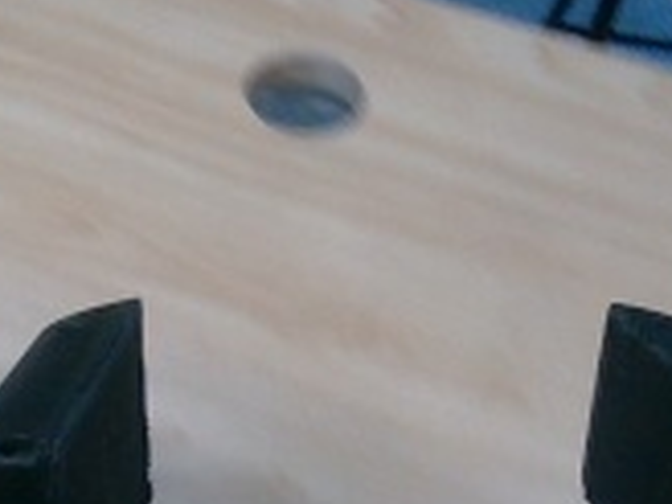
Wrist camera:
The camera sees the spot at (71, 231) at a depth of 32 centimetres.
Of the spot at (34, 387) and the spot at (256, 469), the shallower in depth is the spot at (34, 387).
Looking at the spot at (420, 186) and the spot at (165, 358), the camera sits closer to the spot at (165, 358).
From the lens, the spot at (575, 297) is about 32 centimetres away.
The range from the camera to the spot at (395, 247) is 33 centimetres.
